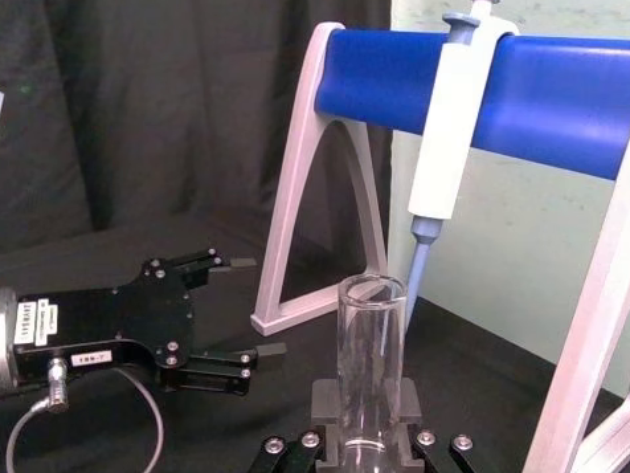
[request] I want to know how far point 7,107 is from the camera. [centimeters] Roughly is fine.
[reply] around 59 centimeters
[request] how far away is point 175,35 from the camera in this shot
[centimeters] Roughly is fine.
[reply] around 68 centimeters
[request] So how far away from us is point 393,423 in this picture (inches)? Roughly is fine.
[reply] around 6 inches
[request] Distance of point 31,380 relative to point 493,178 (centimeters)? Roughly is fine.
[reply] around 68 centimeters
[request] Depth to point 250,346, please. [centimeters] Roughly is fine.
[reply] around 48 centimeters
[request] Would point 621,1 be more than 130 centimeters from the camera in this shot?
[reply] no
